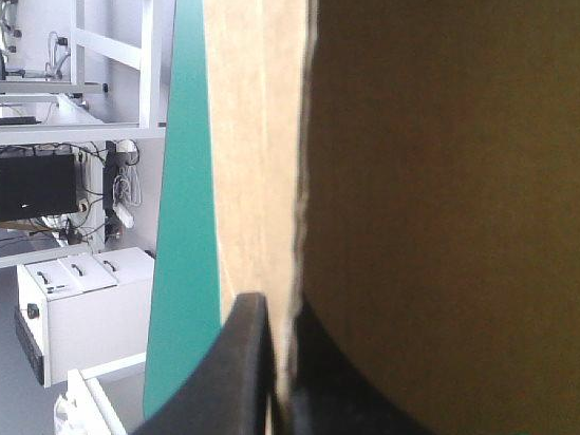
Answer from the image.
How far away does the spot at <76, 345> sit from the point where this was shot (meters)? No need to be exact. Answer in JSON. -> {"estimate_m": 2.38}
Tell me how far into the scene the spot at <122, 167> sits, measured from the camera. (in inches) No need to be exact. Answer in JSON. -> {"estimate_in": 124}
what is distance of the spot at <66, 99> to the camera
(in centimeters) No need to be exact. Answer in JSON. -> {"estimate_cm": 314}
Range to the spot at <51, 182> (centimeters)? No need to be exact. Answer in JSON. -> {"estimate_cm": 305}
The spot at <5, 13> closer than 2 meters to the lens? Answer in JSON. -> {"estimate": false}
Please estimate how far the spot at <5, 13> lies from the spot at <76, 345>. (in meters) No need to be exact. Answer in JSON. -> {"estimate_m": 3.04}
